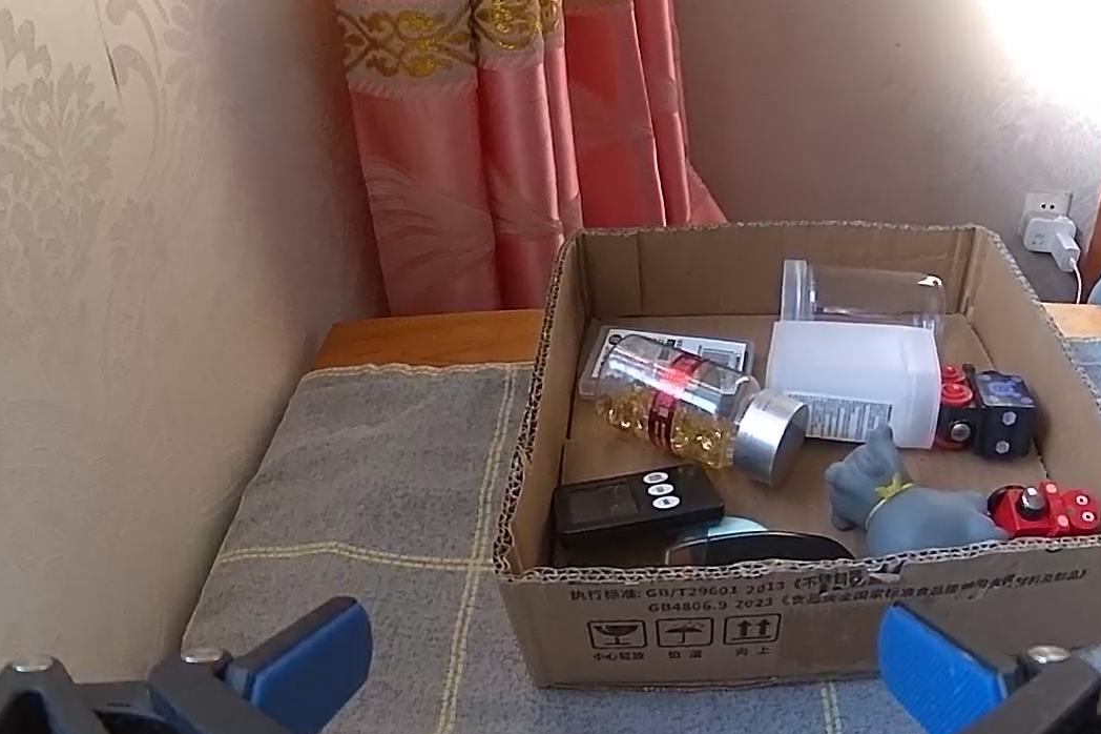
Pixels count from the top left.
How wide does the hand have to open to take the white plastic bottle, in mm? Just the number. 81
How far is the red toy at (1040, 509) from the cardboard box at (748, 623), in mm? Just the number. 123
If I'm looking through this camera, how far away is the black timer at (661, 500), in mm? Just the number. 323
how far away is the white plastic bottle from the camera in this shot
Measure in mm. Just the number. 350
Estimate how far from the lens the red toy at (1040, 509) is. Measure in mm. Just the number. 272
